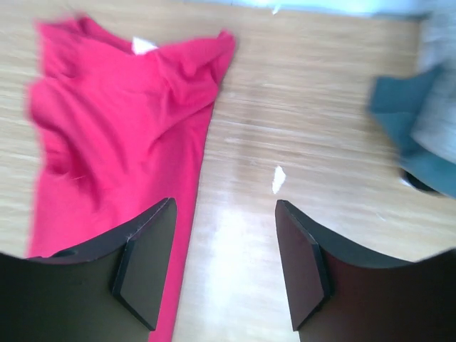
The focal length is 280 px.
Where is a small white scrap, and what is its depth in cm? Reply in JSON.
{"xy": [278, 180], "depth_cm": 31.1}
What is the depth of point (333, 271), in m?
0.07
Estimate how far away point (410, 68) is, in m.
0.29
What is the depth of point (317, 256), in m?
0.08
